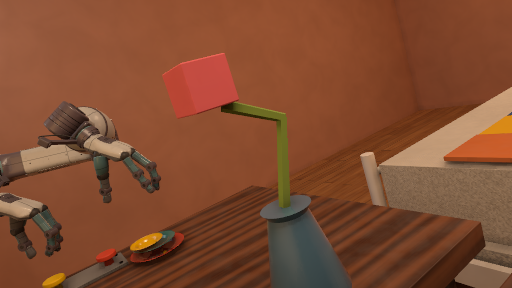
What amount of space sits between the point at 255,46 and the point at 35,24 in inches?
78.90

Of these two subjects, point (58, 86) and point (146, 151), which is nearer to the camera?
point (58, 86)

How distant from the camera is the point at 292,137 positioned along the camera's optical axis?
399.0 cm

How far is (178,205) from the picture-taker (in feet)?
10.727

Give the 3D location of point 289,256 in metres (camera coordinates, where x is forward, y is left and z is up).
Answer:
(0.458, -0.044, -0.148)

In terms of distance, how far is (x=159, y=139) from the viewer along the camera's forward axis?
3188 mm

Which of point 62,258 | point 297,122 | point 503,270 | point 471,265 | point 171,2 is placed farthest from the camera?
point 297,122

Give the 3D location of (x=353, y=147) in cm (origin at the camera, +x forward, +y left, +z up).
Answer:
(432.3, -120.9, -4.3)

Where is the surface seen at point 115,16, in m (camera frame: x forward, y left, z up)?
(3.008, 1.212, 1.100)

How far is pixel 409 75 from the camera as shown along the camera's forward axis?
515.2 cm

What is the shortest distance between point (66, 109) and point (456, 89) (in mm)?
5022

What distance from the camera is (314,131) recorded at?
13.664 ft

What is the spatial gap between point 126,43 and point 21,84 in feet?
2.870

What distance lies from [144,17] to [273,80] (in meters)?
1.467

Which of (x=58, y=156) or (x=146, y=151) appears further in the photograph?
(x=146, y=151)

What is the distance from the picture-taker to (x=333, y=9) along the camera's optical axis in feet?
14.326

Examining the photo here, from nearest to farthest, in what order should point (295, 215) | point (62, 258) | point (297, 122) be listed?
point (295, 215)
point (62, 258)
point (297, 122)

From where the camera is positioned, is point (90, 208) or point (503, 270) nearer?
point (503, 270)

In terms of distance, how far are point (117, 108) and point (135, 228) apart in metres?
1.058

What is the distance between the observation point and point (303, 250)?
456mm

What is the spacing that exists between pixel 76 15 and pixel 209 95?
117.73 inches

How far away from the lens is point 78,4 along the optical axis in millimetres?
2859

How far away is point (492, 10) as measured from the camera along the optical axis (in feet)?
13.369
